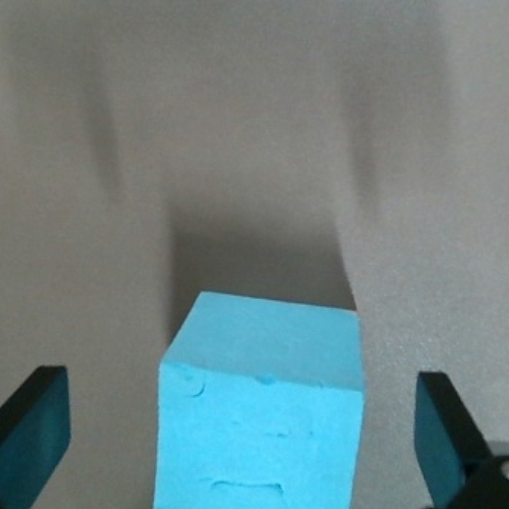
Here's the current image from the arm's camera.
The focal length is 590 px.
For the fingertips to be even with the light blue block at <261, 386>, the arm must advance 1 centimetre.
